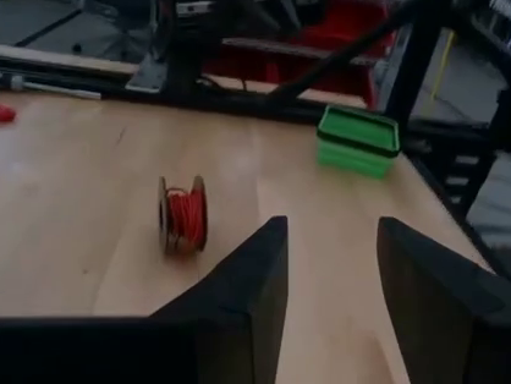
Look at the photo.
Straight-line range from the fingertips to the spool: 24.1 centimetres.
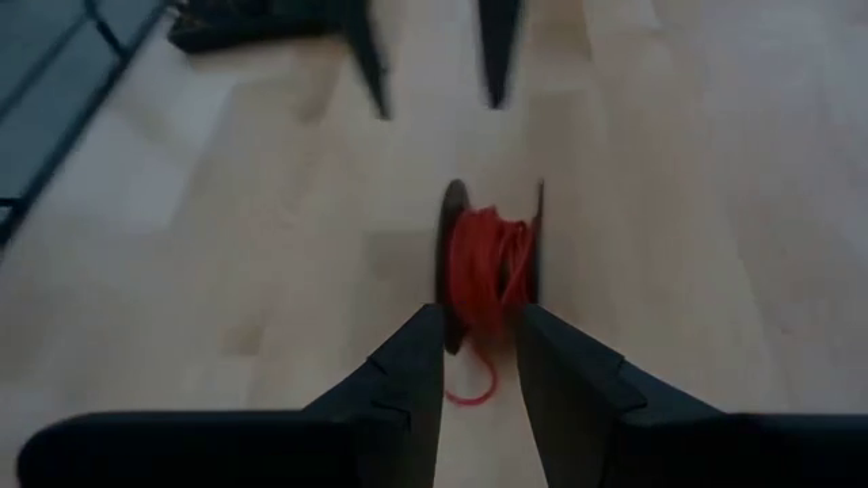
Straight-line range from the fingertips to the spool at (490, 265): 4.8 centimetres.
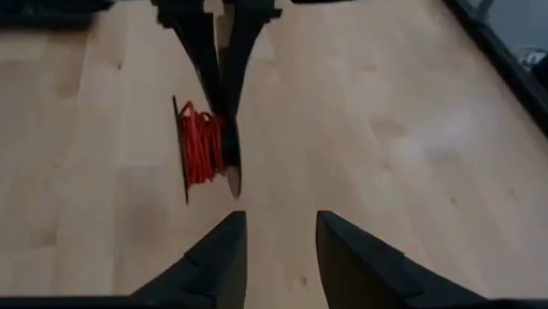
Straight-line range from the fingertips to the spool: 11.2 centimetres.
